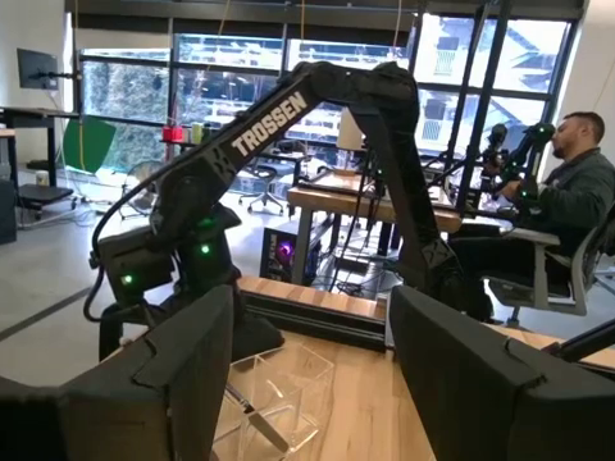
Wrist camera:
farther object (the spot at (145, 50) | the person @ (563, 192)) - the spot at (145, 50)
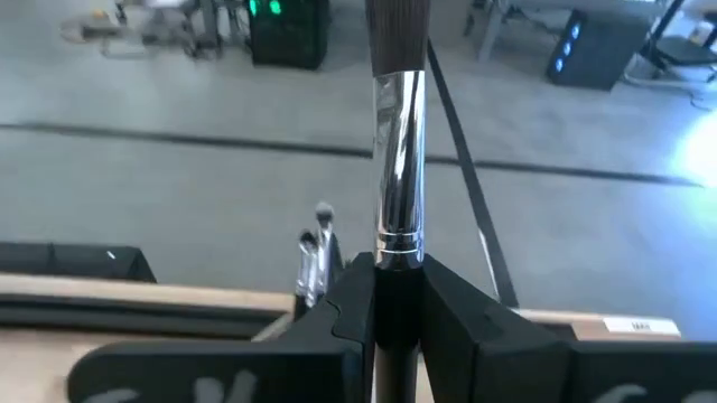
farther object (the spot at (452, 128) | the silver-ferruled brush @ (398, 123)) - the spot at (452, 128)
